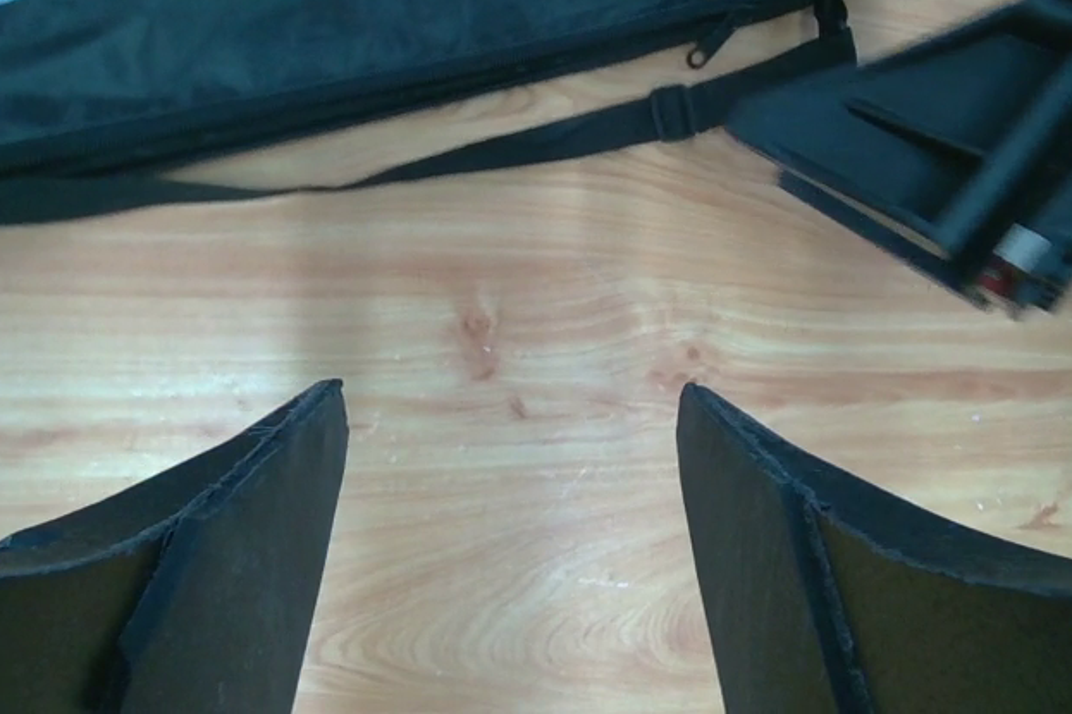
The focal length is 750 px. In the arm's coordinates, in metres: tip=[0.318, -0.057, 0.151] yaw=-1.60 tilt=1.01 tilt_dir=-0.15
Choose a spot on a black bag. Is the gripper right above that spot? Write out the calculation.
Black bag: pixel (50, 42)
Spot straight below the gripper: (437, 392)
Offset right in the picture ≈ -0.137 m
Offset up in the picture ≈ 0.117 m
Picture right, in the arm's axes = (cos(yaw), sin(yaw)) = (cos(-1.60), sin(-1.60)) = (-0.029, -1.000)
Picture up, in the arm's axes = (-sin(yaw), cos(yaw)) = (1.000, -0.029)
Move = offset right × picture right + offset up × picture up = -0.137 × (-0.029, -1.000) + 0.117 × (1.000, -0.029) = (0.121, 0.134) m
Target = tip + move = (0.318, -0.057) + (0.121, 0.134) = (0.439, 0.077) m
Length of the move = √(0.121² + 0.134²) = 0.181 m
Lined up (within 0.02 m)? 0.181 ≥ 0.02, so no
